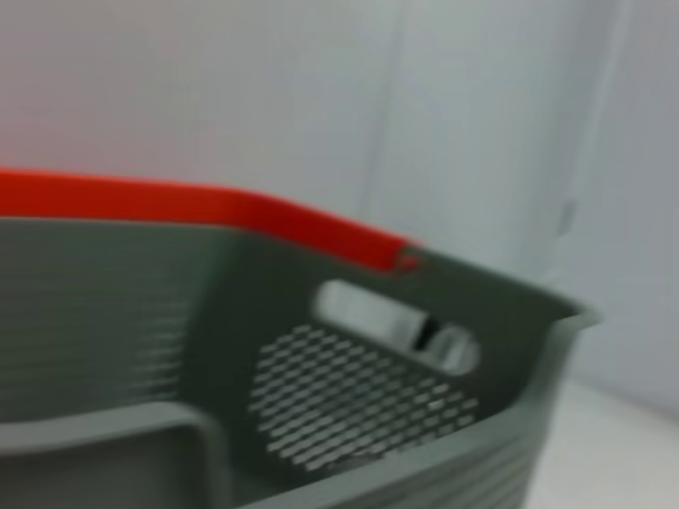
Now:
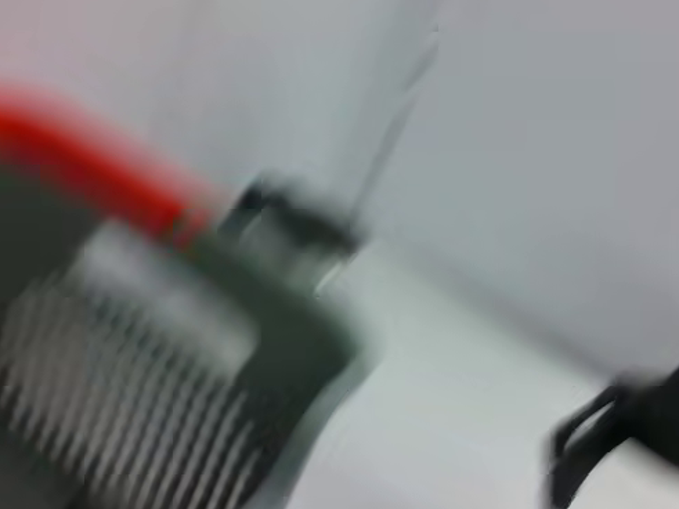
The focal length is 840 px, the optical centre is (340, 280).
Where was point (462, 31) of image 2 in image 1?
[624, 139]
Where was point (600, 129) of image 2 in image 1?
out of view
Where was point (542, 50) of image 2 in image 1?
out of view
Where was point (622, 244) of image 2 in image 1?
out of view
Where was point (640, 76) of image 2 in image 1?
out of view
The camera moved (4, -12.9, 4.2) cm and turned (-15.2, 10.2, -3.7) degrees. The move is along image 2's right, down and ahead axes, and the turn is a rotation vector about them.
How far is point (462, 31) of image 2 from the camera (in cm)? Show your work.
Same point in image 1: (624, 139)
Lens distortion: small
With the camera's turn undone = (624, 139) rotated by (15.2, -10.2, 3.7) degrees = (496, -79)
Disparity in y = -79 − 31 = -110 px
Pixels from centre = -79 − 280 = -359 px
Depth = (focal length × move down − pixels from centre × move ahead) ÷ disparity = (840 × (-12.9) − (-359) × 4.2) ÷ (-110) = (-10836 − (-1507.8)) ÷ (-110) = -9328.2 ÷ (-110) = 84.8 cm
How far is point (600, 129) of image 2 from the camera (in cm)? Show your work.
Same point in image 1: out of view, so can't triangulate
Estimated depth ≈ 82.1 cm
